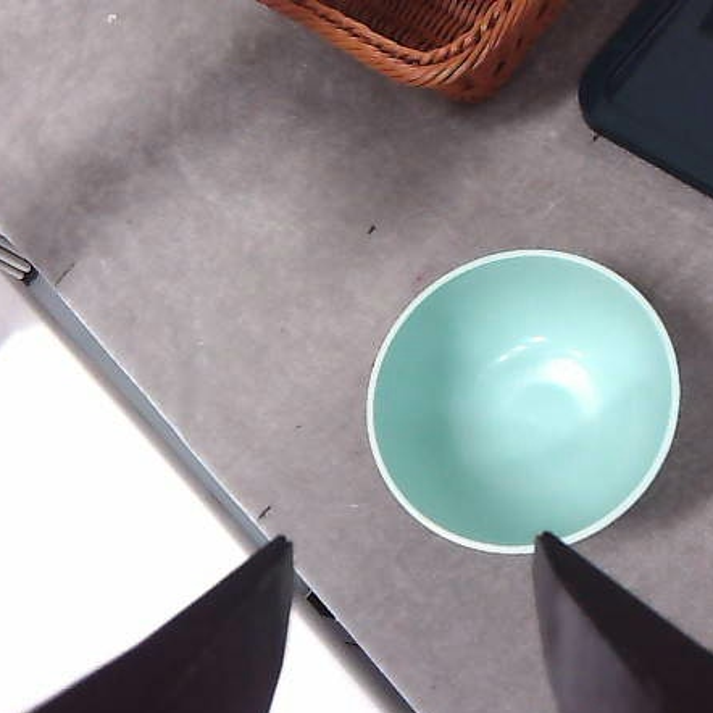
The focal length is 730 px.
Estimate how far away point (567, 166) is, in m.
0.360
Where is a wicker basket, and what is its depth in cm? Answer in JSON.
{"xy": [458, 49], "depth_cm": 32.5}
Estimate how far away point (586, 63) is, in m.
0.373
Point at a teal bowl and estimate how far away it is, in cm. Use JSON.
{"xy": [523, 387], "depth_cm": 33.2}
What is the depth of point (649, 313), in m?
0.277
